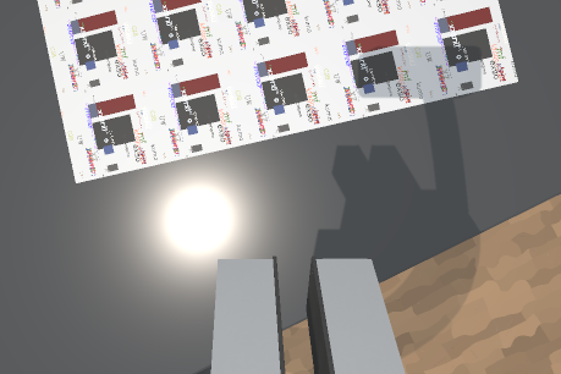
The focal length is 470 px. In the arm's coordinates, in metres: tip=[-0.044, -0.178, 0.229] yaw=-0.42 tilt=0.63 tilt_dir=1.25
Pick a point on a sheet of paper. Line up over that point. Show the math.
Sheet of paper: pixel (256, 36)
Spot straight below the gripper: (285, 204)
Offset right in the picture ≈ -0.018 m
Offset up in the picture ≈ 0.111 m
Picture right, in the arm's axes = (cos(yaw), sin(yaw)) = (cos(-0.42), sin(-0.42)) = (0.913, -0.408)
Picture up, in the arm's axes = (-sin(yaw), cos(yaw)) = (0.408, 0.913)
Move = offset right · picture right + offset up · picture up = -0.018 · (0.913, -0.408) + 0.111 · (0.408, 0.913) = (0.029, 0.109) m
Target = tip + move = (-0.044, -0.178) + (0.029, 0.109) = (-0.015, -0.069) m
Distance to move = √(0.029² + 0.109²) = 0.113 m
Lined up to begin with (within 0.02 m)? 0.113 ≥ 0.02, so no
